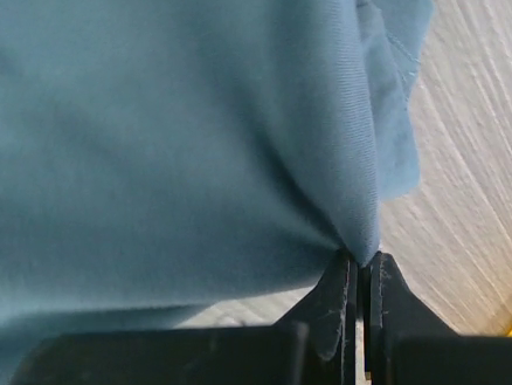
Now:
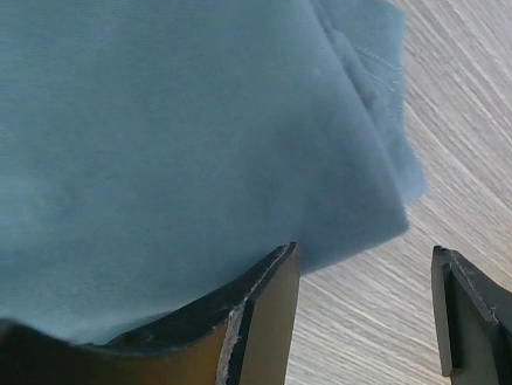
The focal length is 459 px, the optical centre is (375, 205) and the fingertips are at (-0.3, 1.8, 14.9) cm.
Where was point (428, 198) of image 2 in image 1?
[425, 184]
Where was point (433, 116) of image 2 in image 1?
[446, 105]
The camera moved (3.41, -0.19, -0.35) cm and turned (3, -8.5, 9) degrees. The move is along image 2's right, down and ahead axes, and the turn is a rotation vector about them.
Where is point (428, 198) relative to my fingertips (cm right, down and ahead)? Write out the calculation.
Same point in image 1: (425, 184)
Lens distortion: small
Corrected for the turn = (425, 184) rotated by (-3, 8.5, -9) degrees = (493, 195)
Parallax in x = 493 − 428 = 65 px
Pixels from centre = 493 − 375 = 118 px
Depth = (focal length × move right − pixels from centre × move ahead) ÷ parallax = (459 × 3.41 − 118 × (-0.35)) ÷ 65 = (1565.19 − (-41.3)) ÷ 65 = 1606.49 ÷ 65 = 24.7 cm
Right of the camera = (x − centre x) × depth ÷ focal length = (428 − 375) × 24.7 ÷ 459 = 2.9 cm
Down from the camera = (y − centre y) × depth ÷ focal length = (198 − 205) × 24.7 ÷ 459 = -0.4 cm
Offset = (right, down, depth) − fingertips = (2.9, -0.4, 24.7) − (-0.3, 1.8, 14.9) = (3.2, -2.2, 9.8) cm
Between the fingers? no
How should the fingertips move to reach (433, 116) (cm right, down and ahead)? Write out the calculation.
Same point in image 1: (446, 105)
Lens distortion: small
Corrected for the turn = (446, 105) rotated by (-3, 8.5, -9) degrees = (501, 112)
Parallax in x = 501 − 433 = 68 px
Pixels from centre = 501 − 375 = 126 px
Depth = (focal length × move right − pixels from centre × move ahead) ÷ parallax = (459 × 3.41 − 126 × (-0.35)) ÷ 68 = (1565.19 − (-44.1)) ÷ 68 = 1609.29 ÷ 68 = 23.7 cm
Right of the camera = (x − centre x) × depth ÷ focal length = (433 − 375) × 23.7 ÷ 459 = 3.0 cm
Down from the camera = (y − centre y) × depth ÷ focal length = (116 − 205) × 23.7 ÷ 459 = -4.6 cm
Offset = (right, down, depth) − fingertips = (3.0, -4.6, 23.7) − (-0.3, 1.8, 14.9) = (3.3, -6.4, 8.8) cm
Between the fingers? no
